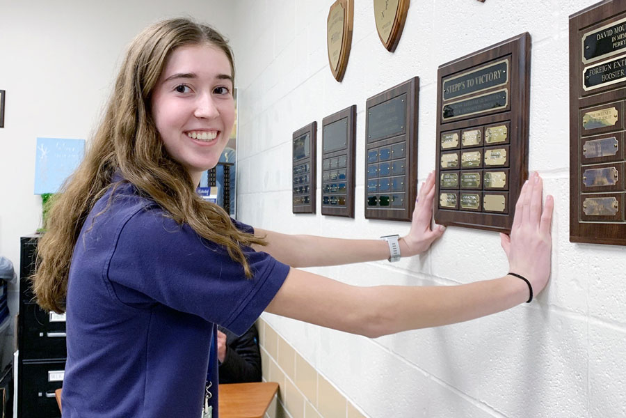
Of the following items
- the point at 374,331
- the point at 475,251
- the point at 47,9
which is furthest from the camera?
the point at 47,9

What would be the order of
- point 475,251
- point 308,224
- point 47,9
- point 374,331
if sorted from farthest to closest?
point 47,9 → point 308,224 → point 475,251 → point 374,331

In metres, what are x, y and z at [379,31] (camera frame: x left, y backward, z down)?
(-0.17, -1.33, -0.45)

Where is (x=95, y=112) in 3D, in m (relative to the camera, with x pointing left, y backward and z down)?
(1.44, -3.46, -0.64)

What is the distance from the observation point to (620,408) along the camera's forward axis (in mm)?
712

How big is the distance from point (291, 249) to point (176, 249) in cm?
54

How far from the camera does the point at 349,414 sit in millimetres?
1551

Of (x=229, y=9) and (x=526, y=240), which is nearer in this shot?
(x=526, y=240)

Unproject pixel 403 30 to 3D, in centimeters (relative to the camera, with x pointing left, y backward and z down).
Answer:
(-22, -125, -43)

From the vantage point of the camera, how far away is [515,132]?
34.5 inches

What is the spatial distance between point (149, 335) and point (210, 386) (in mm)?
368

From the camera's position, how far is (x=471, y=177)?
38.5 inches

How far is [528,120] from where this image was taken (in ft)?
2.85

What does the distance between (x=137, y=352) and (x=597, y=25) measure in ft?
2.88

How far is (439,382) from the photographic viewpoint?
1107 mm

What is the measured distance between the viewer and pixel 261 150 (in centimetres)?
267

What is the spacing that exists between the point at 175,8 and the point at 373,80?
267 centimetres

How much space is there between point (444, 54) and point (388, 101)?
0.77 ft

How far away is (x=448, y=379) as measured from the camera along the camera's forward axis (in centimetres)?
108

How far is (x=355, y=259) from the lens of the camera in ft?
4.13

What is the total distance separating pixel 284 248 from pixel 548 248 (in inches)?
25.2

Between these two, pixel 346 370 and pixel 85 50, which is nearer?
pixel 346 370

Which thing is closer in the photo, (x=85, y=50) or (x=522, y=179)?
(x=522, y=179)
